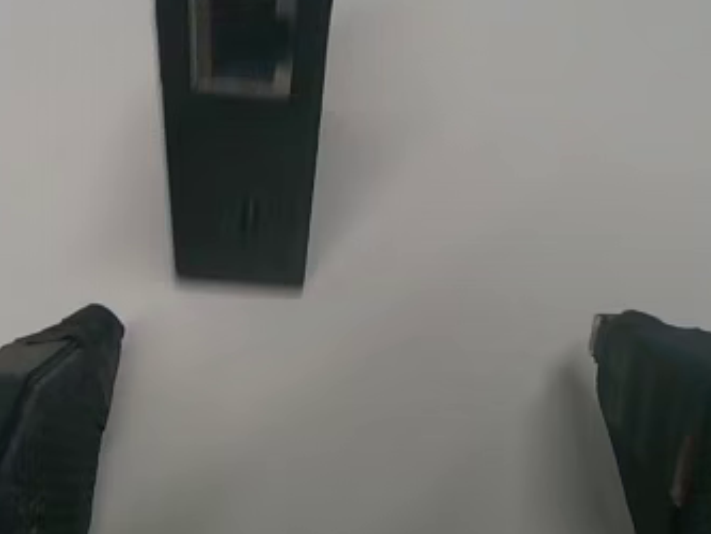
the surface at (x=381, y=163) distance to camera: 141 millimeters
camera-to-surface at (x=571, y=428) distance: 110 millimeters
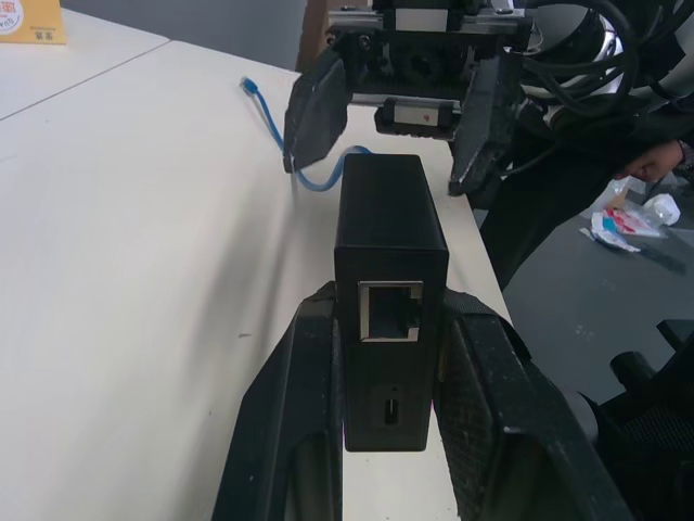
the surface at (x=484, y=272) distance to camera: 311 millimeters
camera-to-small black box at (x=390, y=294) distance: 79 millimeters
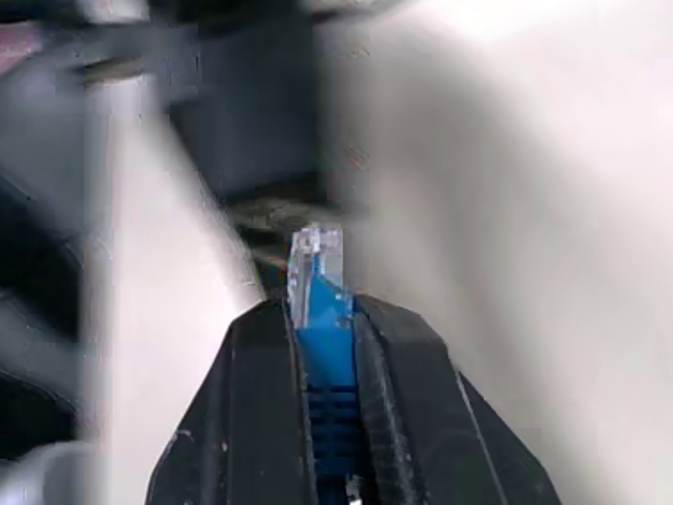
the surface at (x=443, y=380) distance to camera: 74 millimeters
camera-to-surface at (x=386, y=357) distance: 76 millimeters
